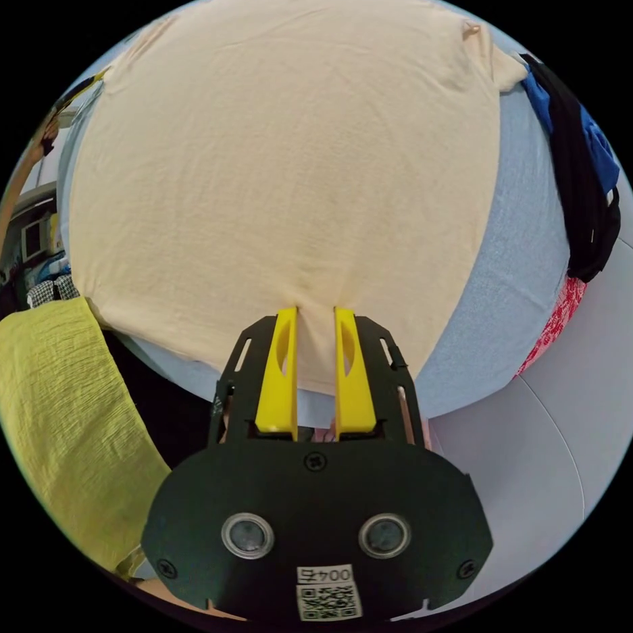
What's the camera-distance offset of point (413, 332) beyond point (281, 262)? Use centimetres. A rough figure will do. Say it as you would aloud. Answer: four centimetres
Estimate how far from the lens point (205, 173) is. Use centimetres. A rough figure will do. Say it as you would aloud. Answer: fifteen centimetres
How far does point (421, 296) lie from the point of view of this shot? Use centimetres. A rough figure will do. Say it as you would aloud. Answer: twenty-two centimetres
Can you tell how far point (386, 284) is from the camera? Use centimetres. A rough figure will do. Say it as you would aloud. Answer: twenty-one centimetres
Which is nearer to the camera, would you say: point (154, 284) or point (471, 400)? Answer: point (154, 284)
